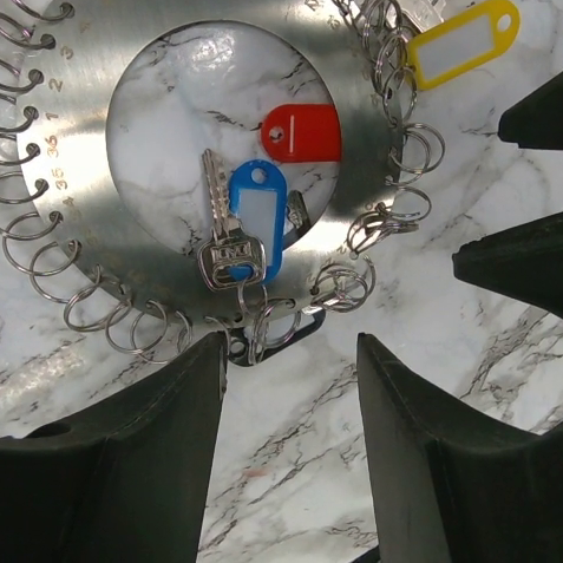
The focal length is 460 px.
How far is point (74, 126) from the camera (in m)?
0.156
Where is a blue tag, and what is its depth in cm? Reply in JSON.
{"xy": [257, 185], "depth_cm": 18.0}
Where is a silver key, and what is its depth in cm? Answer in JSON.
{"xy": [231, 249], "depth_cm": 18.0}
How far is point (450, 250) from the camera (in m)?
0.224
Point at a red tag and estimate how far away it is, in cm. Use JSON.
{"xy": [300, 132], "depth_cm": 17.8}
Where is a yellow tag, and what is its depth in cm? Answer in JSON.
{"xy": [480, 34], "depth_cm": 18.3}
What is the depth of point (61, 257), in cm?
16.7
